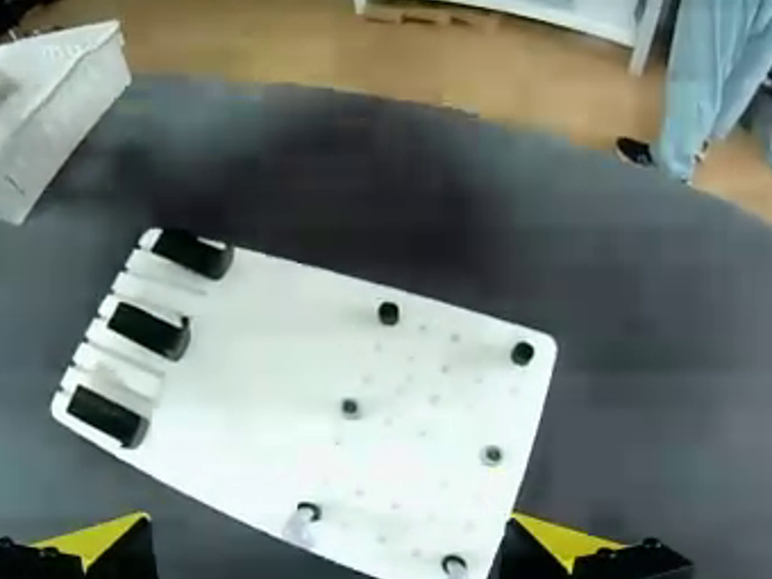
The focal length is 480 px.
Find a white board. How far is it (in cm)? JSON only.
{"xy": [412, 475], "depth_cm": 24.9}
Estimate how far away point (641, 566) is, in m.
0.067
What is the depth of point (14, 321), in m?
0.339
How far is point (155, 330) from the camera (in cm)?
27.8
